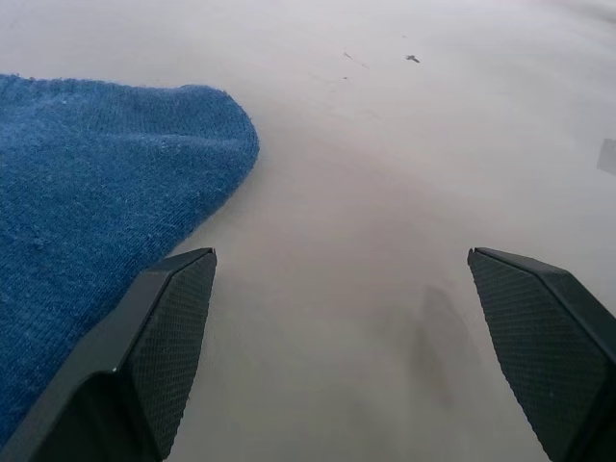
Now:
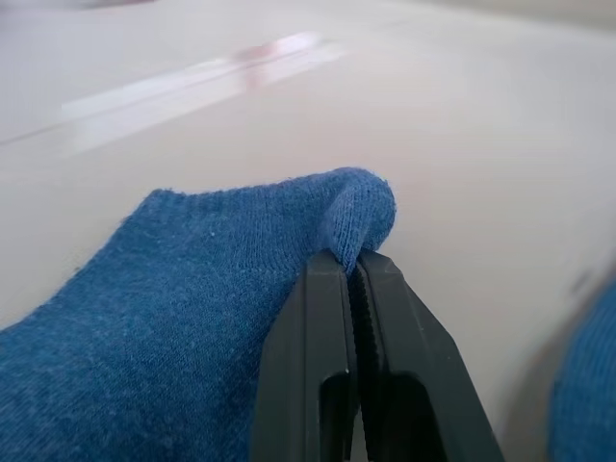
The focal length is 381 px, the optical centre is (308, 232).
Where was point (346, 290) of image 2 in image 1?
on the gripper
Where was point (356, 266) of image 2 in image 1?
on the gripper
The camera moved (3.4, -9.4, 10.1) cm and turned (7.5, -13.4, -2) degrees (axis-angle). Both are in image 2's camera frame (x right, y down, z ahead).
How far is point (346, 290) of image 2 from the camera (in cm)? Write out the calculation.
Same point in image 1: it moves with the camera, so can't triangulate
Depth ≈ 7.4 cm
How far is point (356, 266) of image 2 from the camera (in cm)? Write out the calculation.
Same point in image 1: it moves with the camera, so can't triangulate
Depth ≈ 8.1 cm
